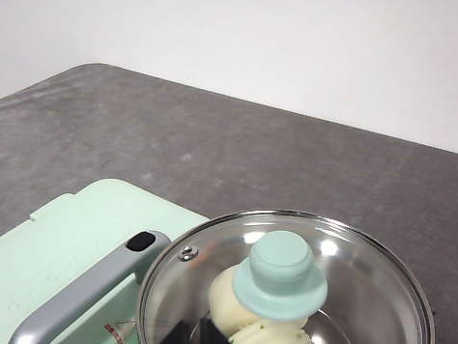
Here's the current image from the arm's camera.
Question: Measured side to side, is the lid knob at pixel (279, 284) larger than 1.3 inches? Answer yes or no.
Answer: Yes

Question: Quick one: depth of the lid knob at pixel (279, 284)?
Answer: About 8.5 inches

